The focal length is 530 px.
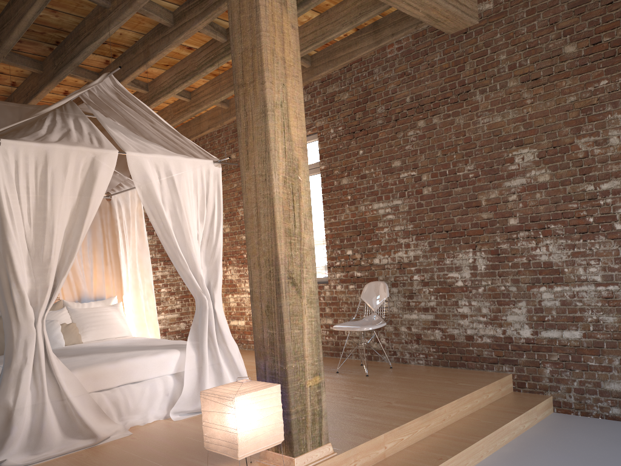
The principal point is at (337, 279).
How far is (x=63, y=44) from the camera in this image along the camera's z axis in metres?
5.17

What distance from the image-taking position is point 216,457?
326cm

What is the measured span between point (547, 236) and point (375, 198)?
75.5 inches

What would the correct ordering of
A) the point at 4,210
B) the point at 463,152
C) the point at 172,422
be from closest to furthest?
1. the point at 4,210
2. the point at 172,422
3. the point at 463,152

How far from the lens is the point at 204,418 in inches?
113

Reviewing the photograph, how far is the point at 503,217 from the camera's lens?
4794 mm

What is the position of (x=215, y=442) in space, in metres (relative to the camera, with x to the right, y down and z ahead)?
(-0.64, 0.86, 2.82)

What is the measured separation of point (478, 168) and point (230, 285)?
4.09 meters

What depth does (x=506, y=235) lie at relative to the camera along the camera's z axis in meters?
4.79

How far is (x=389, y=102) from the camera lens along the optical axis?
555 cm

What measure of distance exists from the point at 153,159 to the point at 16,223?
112 cm

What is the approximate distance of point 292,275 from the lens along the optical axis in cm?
299

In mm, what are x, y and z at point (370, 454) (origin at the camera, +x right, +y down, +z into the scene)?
(217, 1100, 3365)

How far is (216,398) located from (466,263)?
3.05 metres

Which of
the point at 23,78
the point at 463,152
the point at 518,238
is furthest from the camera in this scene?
the point at 23,78

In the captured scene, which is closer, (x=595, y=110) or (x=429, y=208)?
(x=595, y=110)

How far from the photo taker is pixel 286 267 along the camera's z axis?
2.96 meters

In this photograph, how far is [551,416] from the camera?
4.51 meters

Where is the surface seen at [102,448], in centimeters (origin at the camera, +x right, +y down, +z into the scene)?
(-158, 114, 361)

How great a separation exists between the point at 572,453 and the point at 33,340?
3.72 m

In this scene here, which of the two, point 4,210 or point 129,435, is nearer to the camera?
point 4,210

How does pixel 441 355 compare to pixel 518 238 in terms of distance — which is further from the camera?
pixel 441 355

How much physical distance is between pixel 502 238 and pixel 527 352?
1039mm
